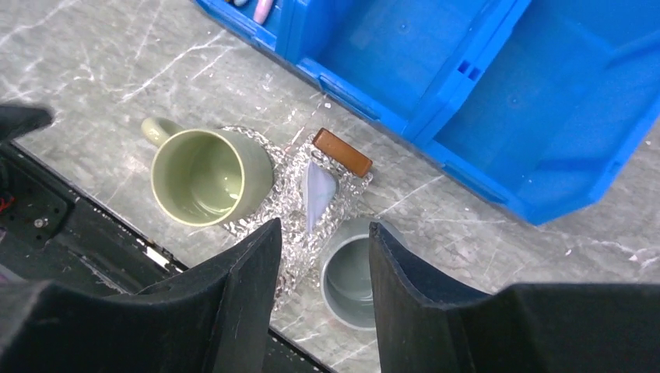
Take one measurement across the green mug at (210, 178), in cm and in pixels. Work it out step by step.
Real size ~ 11.6 cm
Edges: (151, 167), (269, 189)
Size in the image = sqrt((269 - 151)**2 + (189 - 167)**2) = 120 px
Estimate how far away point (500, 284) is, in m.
0.396
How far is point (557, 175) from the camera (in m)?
0.335
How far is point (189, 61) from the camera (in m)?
0.397
